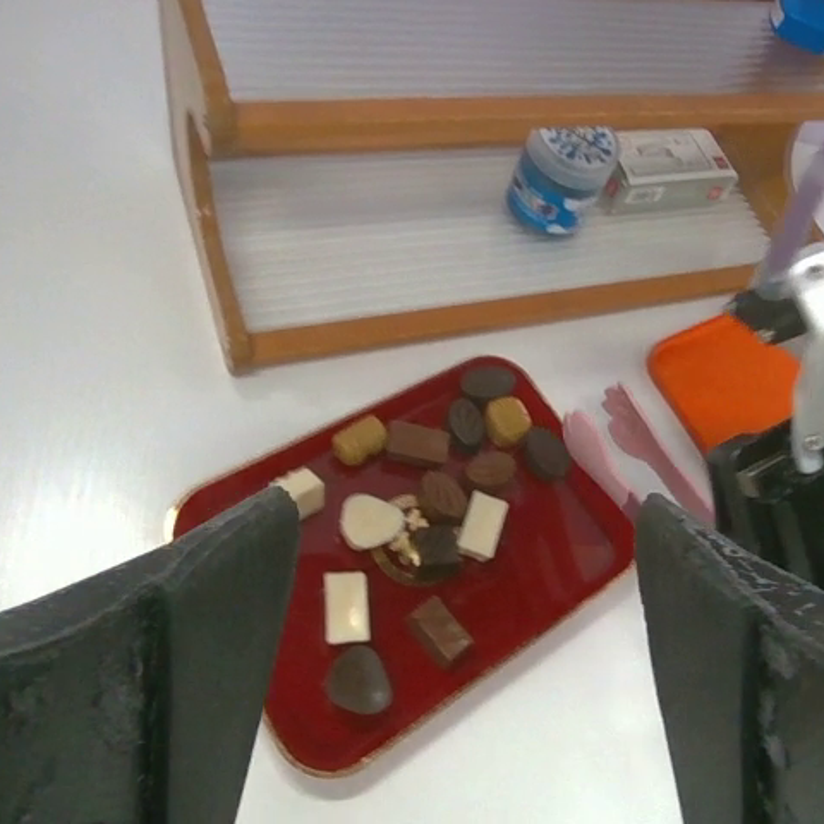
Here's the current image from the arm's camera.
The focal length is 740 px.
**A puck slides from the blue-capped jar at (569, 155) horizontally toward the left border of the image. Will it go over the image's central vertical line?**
yes

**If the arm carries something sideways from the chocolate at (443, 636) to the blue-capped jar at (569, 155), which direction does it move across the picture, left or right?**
right

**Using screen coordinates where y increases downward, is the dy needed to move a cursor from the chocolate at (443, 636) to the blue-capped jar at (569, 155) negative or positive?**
negative

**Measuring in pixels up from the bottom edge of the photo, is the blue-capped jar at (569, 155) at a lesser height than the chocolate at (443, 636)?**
no

